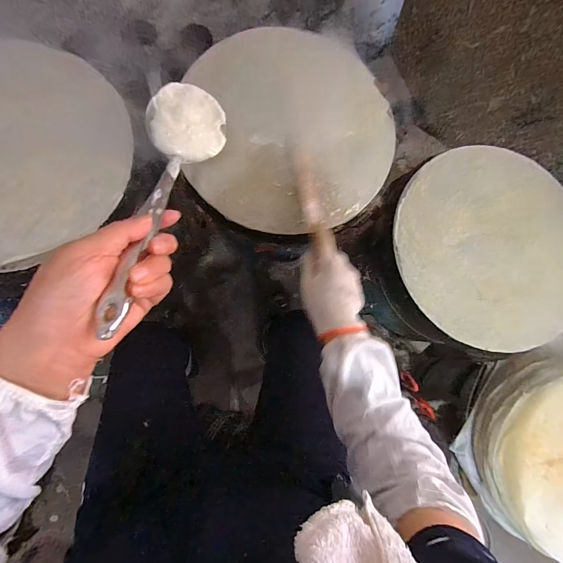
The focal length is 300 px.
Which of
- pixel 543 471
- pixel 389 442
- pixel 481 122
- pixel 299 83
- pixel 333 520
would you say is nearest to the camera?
pixel 333 520

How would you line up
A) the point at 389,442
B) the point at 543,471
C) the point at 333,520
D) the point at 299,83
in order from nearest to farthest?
the point at 333,520 < the point at 389,442 < the point at 299,83 < the point at 543,471

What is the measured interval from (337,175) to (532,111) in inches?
26.66

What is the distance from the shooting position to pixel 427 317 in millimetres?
535

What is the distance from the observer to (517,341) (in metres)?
0.54

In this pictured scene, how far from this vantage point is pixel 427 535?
26.8 cm

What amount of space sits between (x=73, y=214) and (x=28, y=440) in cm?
36.0

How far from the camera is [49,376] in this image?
200 millimetres

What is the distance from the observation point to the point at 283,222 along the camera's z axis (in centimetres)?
51.4

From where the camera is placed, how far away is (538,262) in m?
0.55

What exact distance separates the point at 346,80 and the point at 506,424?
718 mm

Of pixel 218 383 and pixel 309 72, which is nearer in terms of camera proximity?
pixel 309 72

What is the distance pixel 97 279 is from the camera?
0.21m

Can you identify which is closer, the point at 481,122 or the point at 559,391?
the point at 559,391

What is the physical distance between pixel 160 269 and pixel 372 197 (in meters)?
0.41

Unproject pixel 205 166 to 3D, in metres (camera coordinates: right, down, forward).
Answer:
(-0.128, -0.194, 0.514)

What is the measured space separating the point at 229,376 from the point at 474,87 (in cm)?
122.2

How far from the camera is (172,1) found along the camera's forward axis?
938mm

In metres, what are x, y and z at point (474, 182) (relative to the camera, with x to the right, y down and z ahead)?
(0.356, -0.184, 0.563)

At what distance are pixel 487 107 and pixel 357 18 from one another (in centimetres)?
66.0

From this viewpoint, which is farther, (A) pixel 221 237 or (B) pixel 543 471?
(A) pixel 221 237

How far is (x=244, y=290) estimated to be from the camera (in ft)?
3.76

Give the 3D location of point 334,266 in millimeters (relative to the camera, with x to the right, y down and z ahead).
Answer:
(77, -22, 441)
